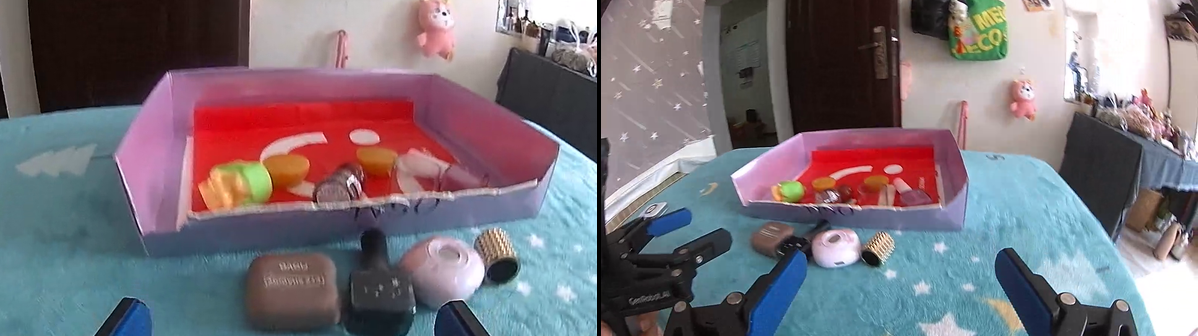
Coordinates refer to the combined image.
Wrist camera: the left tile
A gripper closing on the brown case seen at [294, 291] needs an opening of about 1.8 inches.
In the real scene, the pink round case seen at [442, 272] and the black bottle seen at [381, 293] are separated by 1.5 inches, point to point.
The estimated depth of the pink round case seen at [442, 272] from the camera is 7.4 inches.
